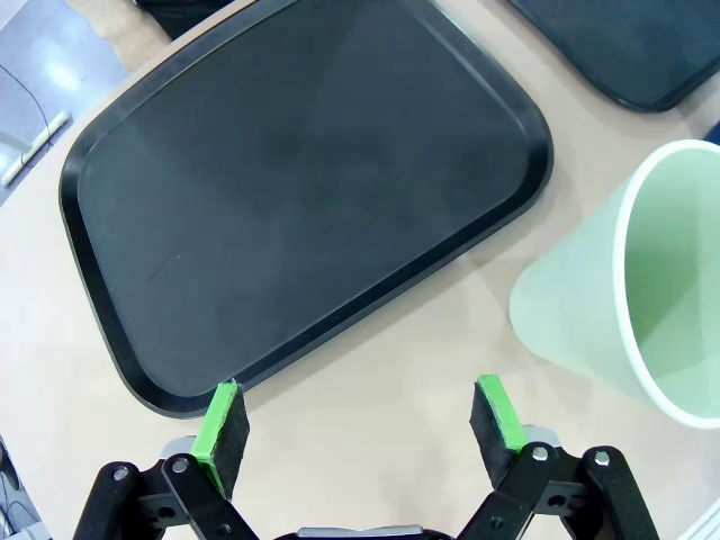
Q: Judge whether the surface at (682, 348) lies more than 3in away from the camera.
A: Yes
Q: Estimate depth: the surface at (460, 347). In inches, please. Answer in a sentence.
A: The surface at (460, 347) has a depth from the camera of 9.8in.
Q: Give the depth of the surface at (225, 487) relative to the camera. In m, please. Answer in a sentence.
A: The z-distance from the camera to the surface at (225, 487) is 0.102m.
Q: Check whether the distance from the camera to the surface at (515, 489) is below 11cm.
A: Yes
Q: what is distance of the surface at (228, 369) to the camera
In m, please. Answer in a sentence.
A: In camera coordinates, the surface at (228, 369) has a depth of 0.261m.
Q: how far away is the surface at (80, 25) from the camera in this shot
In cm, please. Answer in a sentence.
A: The z-distance from the camera to the surface at (80, 25) is 144.5cm.
